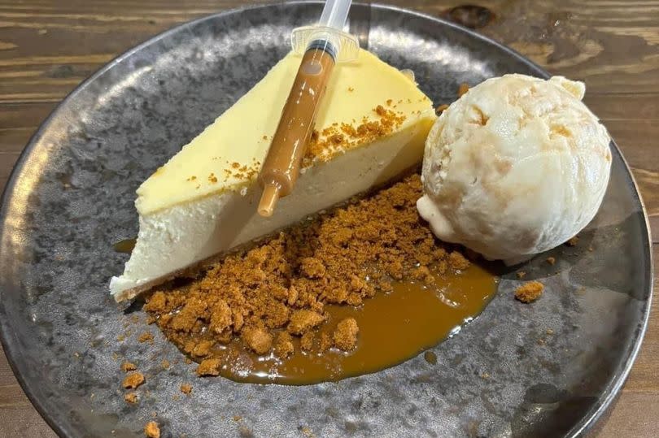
I'd like the distance from the camera to the ice cream scoop at column 514, row 167. -> around 24.6 centimetres
Looking at this photo, is the surface at column 297, row 136 or the surface at column 82, row 62 farther from where the picture was taken? -> the surface at column 82, row 62
Nearer to camera: the surface at column 449, row 78, or the cheesecake slice at column 237, row 150? -> the cheesecake slice at column 237, row 150
